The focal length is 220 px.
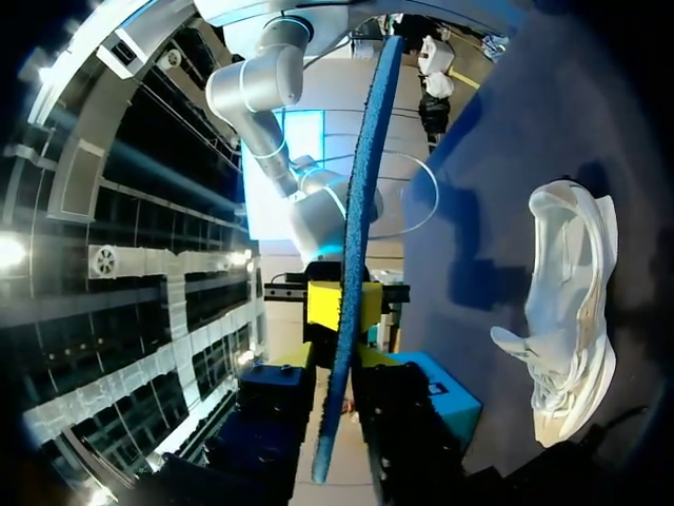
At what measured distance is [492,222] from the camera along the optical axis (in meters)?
0.34

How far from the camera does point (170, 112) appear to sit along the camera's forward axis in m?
3.13

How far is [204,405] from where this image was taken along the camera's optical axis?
14.301 ft

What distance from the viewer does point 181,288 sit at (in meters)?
4.29

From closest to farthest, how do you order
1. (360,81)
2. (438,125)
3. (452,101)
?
(452,101)
(438,125)
(360,81)

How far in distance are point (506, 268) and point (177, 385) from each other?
6.04 metres

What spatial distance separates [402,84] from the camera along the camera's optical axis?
6.335 feet

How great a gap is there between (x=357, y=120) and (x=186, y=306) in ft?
17.08

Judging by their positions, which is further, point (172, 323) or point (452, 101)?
point (172, 323)

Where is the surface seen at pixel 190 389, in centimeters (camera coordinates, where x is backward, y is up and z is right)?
(-401.8, -330.5, -365.4)

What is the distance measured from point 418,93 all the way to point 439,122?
581 millimetres

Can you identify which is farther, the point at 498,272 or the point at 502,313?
the point at 498,272

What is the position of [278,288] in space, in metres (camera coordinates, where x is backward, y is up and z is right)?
(-0.201, -0.028, -0.052)

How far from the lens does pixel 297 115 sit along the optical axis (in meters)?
1.41

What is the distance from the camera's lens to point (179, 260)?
13.947 feet

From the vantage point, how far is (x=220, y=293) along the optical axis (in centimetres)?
575.1

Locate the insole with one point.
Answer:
(358, 212)

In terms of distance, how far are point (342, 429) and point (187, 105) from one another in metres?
6.88
